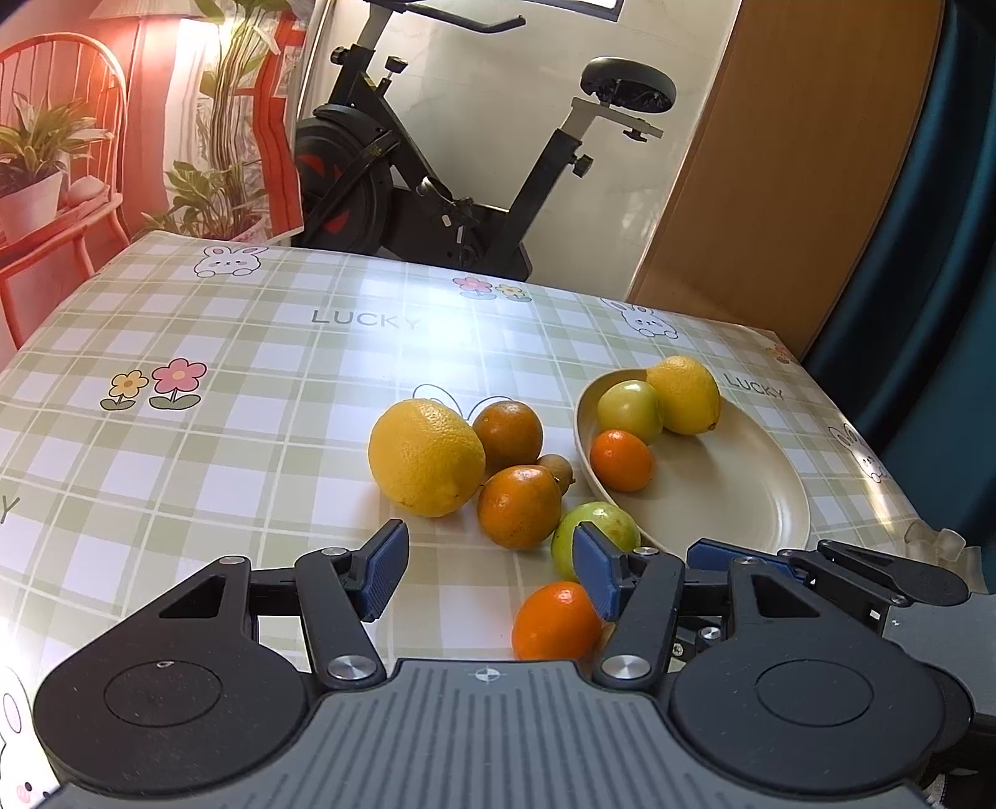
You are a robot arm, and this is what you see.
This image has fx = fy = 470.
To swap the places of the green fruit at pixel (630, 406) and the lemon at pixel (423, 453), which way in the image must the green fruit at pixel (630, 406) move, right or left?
left
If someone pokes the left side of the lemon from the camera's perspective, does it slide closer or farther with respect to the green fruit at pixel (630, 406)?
closer
